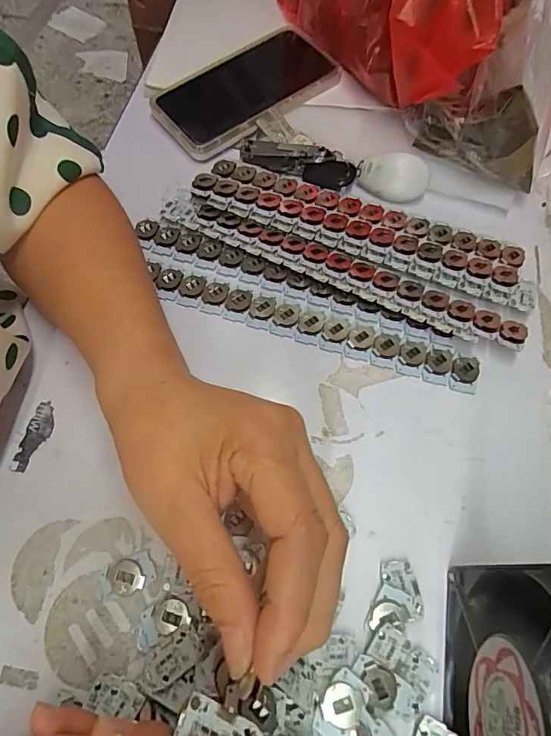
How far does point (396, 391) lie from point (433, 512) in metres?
0.08

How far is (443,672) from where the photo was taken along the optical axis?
0.26m

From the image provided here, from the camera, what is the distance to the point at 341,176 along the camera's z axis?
0.38m

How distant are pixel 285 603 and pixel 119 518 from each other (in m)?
0.16

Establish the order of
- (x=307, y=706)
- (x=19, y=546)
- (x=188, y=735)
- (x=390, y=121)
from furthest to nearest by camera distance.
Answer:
(x=390, y=121), (x=19, y=546), (x=307, y=706), (x=188, y=735)

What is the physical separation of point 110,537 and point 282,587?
155 mm

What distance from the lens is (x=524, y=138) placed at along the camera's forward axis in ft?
1.11

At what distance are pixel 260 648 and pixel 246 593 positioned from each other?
20mm

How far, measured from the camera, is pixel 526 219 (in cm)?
38.3

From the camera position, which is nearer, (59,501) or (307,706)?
(307,706)

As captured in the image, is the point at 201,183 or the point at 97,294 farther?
the point at 201,183

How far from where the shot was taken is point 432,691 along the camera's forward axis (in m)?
0.26

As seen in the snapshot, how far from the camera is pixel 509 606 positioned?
247 mm

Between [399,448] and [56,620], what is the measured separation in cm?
22.2

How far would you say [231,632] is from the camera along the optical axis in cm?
17.0

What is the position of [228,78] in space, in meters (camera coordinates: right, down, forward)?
(-0.064, -0.397, 0.610)

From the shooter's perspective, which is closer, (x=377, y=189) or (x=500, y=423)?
(x=500, y=423)

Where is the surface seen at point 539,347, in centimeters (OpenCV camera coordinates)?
(18.3, -1.6, 33.9)

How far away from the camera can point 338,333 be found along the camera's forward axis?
329 mm

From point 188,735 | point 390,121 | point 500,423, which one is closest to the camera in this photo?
point 188,735

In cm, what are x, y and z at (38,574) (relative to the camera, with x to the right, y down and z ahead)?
(-13.4, 11.6, 26.2)

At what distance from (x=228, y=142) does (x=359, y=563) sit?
33.5cm

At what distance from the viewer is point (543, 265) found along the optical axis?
1.205ft
